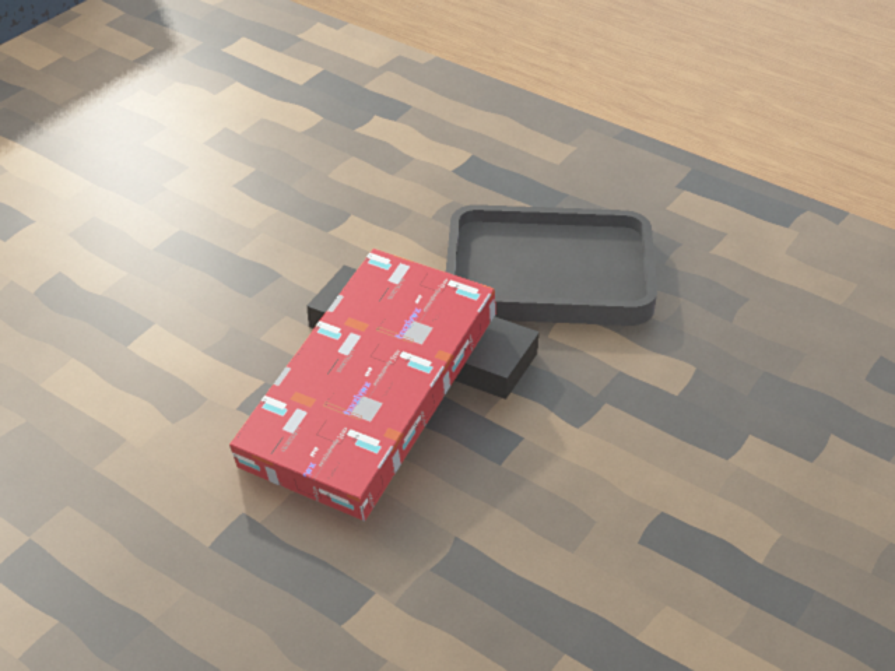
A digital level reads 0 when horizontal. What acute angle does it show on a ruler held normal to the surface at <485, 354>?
Roughly 90°.
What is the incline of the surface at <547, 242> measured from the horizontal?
Roughly 0°.
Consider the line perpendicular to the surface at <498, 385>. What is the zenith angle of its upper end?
Roughly 90°.
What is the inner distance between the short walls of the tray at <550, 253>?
Roughly 10.5 cm.
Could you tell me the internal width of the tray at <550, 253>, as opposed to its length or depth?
Roughly 7.5 cm.
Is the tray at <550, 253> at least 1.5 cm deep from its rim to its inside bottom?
No.
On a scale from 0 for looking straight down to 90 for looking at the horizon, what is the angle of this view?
Roughly 47°.
